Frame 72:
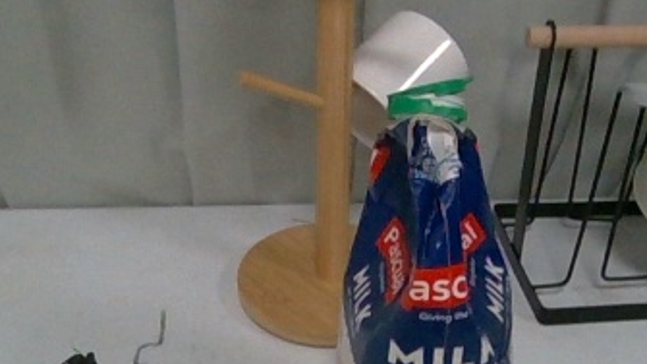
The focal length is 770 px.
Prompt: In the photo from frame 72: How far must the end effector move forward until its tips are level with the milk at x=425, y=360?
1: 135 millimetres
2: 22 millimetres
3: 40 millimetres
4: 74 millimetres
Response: 1

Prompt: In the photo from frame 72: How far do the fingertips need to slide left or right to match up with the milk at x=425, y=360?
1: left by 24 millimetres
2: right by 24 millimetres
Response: 2

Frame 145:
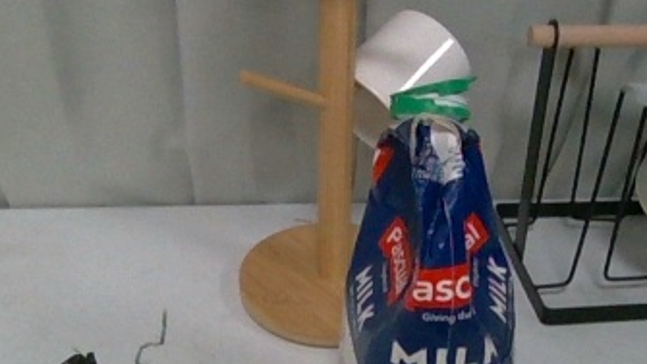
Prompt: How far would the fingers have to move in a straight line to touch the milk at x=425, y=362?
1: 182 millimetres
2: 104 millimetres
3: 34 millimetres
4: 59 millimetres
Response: 1

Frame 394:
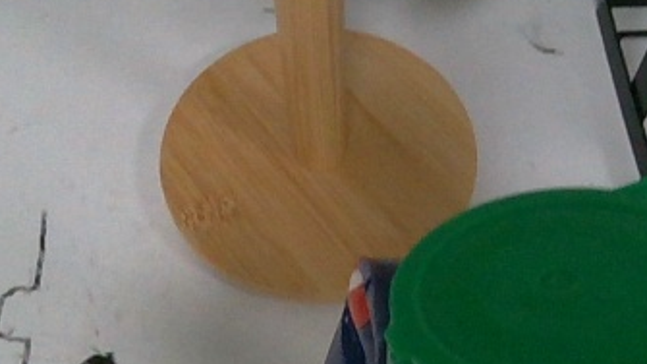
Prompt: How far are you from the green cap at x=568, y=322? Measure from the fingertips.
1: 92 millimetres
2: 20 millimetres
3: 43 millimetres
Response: 3

